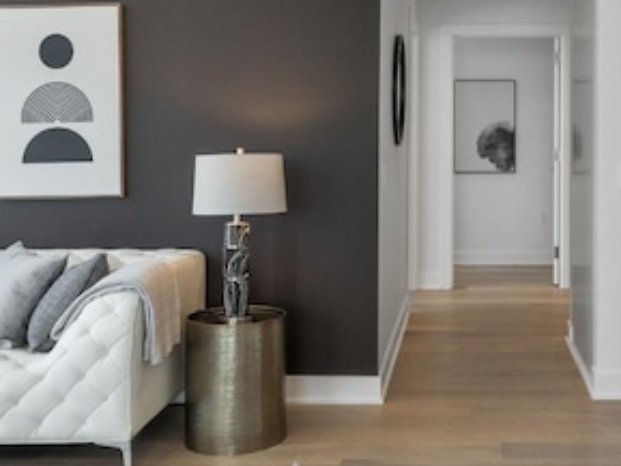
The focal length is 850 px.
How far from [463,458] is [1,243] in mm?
2401

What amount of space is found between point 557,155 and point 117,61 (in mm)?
4279

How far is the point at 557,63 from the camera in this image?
686cm

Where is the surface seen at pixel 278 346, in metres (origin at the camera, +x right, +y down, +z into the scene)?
(-0.12, 0.47, 3.65)

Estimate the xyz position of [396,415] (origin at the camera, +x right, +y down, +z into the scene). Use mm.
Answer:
(400, 830, 3972)

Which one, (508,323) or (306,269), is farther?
(508,323)

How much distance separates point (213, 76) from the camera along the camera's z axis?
13.5 feet

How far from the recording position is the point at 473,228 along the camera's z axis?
8850mm

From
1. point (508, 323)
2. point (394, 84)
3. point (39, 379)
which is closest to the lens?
point (39, 379)

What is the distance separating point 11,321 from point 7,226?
0.81 meters

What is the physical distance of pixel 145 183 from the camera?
13.8 feet

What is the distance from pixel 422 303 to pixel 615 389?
262 centimetres

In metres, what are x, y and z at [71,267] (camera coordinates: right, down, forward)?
(-1.01, 0.14, 3.87)

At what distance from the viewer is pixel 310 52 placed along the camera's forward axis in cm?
406

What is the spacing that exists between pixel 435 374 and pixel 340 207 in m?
1.15

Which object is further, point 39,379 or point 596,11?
point 596,11

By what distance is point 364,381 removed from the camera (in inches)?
164

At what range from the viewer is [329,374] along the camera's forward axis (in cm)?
420

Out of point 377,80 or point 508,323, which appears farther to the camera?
point 508,323

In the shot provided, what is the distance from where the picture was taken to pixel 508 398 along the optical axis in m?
4.15

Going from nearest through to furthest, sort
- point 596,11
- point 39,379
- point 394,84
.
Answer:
point 39,379, point 596,11, point 394,84

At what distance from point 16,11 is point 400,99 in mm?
2155

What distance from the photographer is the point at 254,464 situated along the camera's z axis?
136 inches
